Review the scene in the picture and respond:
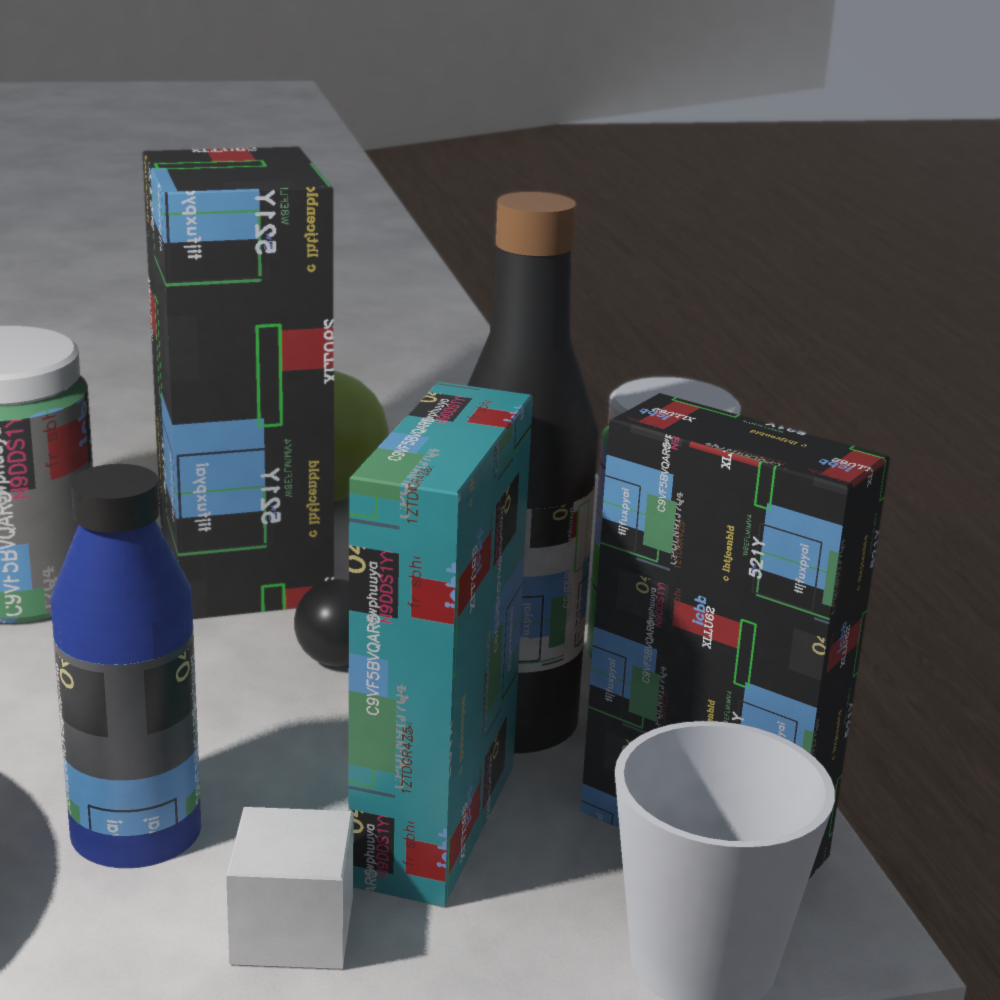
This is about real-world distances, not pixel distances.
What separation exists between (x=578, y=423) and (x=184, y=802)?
0.210 metres

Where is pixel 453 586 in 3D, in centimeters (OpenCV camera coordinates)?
(-1.6, 2.9, 55.7)

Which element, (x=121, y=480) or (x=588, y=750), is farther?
(x=588, y=750)

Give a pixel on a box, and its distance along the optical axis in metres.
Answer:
(243, 371), 0.755 metres

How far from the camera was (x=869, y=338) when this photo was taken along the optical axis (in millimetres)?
3543

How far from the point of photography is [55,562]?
781 mm

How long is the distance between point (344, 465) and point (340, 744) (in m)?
0.221

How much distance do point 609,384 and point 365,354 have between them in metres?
2.105

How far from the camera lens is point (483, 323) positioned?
1.219 meters

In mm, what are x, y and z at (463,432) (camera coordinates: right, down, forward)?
(-13, -24, 589)

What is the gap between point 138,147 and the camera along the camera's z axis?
65.77 inches

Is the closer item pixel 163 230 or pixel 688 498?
pixel 688 498

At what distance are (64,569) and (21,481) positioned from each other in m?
0.178

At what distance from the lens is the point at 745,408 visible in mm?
3141

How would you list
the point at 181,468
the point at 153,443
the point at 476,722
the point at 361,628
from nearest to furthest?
the point at 361,628 → the point at 476,722 → the point at 181,468 → the point at 153,443

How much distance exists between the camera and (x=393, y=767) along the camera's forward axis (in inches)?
23.36

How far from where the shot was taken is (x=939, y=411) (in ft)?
10.396

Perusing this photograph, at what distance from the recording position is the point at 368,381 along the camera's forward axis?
110.1 centimetres
